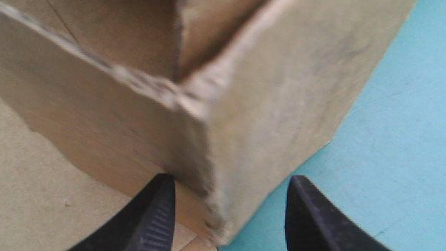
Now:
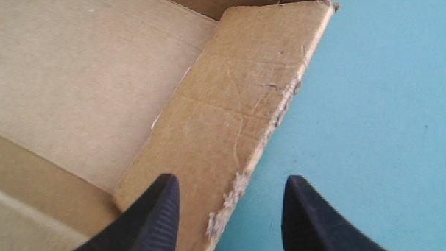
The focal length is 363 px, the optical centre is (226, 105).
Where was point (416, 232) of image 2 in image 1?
out of view
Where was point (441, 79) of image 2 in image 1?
out of view
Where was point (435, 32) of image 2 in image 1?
out of view
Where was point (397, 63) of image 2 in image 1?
out of view
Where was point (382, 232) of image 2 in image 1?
out of view
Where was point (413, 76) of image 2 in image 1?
out of view
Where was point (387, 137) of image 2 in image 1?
out of view
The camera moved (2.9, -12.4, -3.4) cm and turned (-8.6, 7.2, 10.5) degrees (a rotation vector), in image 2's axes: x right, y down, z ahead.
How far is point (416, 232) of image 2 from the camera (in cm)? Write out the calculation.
Match in image 1: out of view, so can't triangulate
Estimated depth: about 29.2 cm
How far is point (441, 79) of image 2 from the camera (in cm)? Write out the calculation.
Match in image 1: out of view, so can't triangulate
Estimated depth: about 32.0 cm
